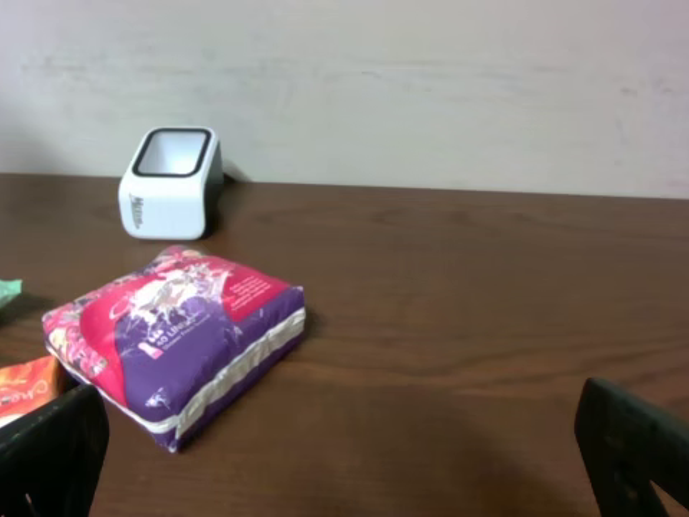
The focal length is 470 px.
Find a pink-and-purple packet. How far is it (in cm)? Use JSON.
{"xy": [174, 336], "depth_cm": 27.0}
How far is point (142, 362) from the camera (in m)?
0.257
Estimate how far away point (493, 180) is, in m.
0.592
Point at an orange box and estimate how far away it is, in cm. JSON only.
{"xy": [5, 392], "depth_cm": 27.1}
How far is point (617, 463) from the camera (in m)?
0.083
